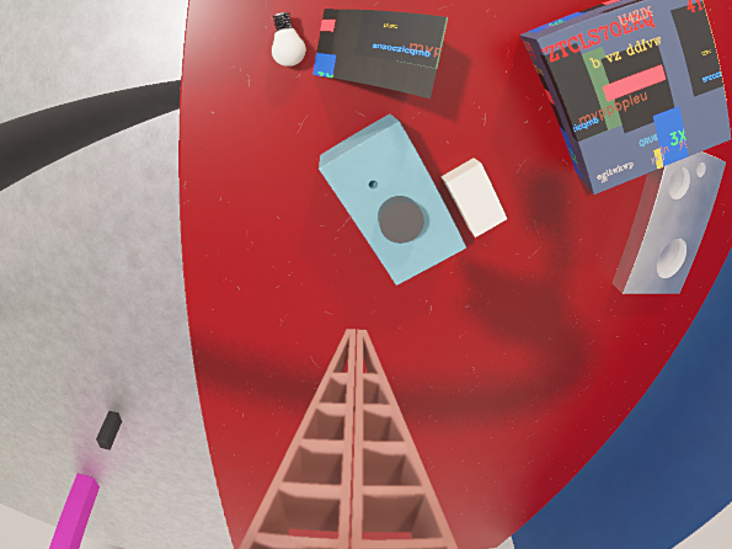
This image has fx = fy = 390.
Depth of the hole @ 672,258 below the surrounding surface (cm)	1.1 cm
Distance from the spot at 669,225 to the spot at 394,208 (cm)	28.3 cm
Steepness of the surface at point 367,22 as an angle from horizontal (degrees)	44 degrees
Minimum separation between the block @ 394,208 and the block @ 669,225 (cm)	19.1 cm
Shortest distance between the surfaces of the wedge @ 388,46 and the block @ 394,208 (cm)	1.8 cm
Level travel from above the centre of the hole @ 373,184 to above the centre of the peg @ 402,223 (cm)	2.8 cm
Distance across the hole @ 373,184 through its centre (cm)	0.6 cm
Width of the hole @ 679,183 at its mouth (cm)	3.2 cm
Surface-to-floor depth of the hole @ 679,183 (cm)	0.9 cm
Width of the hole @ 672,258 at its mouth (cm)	4.6 cm
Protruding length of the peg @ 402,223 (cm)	1.2 cm
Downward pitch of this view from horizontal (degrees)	59 degrees
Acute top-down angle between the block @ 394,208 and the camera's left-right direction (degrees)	60 degrees
